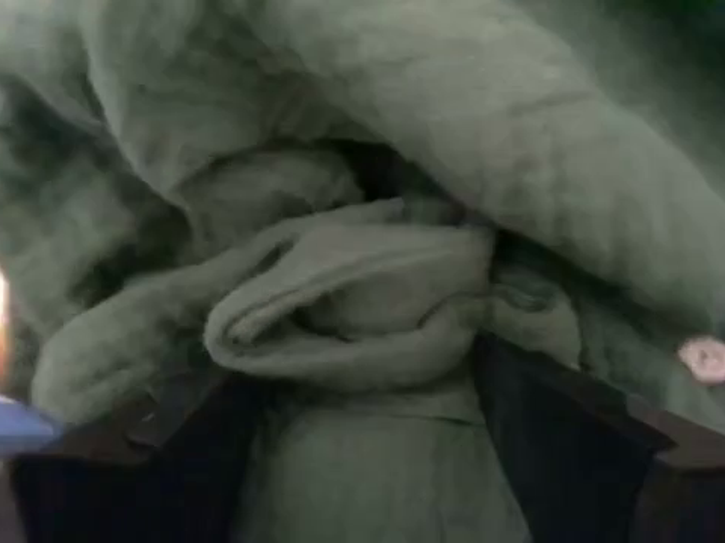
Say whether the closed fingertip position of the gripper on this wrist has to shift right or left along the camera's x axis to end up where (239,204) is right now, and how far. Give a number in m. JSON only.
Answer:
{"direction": "left", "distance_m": 0.025}

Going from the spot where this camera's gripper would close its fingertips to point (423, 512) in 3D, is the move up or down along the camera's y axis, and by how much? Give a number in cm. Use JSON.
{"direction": "down", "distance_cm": 2.7}

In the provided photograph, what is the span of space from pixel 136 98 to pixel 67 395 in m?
0.05

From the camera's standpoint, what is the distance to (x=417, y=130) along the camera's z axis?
0.08m

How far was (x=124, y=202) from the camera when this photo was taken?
0.289 feet

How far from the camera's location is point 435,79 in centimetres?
7.5

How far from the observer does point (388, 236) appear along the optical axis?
8.7 centimetres

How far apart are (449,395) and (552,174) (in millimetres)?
47

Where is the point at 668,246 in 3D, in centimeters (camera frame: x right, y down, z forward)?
(5.3, -0.4, 8.8)

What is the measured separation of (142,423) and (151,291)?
0.101 ft

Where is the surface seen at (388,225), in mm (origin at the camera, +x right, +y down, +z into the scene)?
(5, -8, 90)

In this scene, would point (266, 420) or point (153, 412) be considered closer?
point (153, 412)

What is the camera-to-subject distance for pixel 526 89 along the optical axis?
7.8 cm

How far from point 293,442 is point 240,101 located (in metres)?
0.06

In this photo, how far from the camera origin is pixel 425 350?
3.56 inches

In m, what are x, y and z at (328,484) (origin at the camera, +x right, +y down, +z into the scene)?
(-0.006, 0.040, 0.090)

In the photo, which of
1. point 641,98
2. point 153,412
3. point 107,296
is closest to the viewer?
point 153,412

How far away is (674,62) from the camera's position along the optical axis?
0.421ft

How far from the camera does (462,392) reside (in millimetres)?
100

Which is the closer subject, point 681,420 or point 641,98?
point 681,420

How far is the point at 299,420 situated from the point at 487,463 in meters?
0.04

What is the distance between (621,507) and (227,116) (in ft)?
0.27

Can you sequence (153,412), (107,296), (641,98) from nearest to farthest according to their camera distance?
(153,412) → (107,296) → (641,98)

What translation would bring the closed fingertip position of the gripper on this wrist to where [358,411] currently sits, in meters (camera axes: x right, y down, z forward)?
(-0.004, 0.009, -0.014)

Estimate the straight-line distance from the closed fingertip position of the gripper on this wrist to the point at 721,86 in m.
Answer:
0.11

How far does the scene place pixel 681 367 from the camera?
0.336 feet

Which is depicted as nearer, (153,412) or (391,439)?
(153,412)
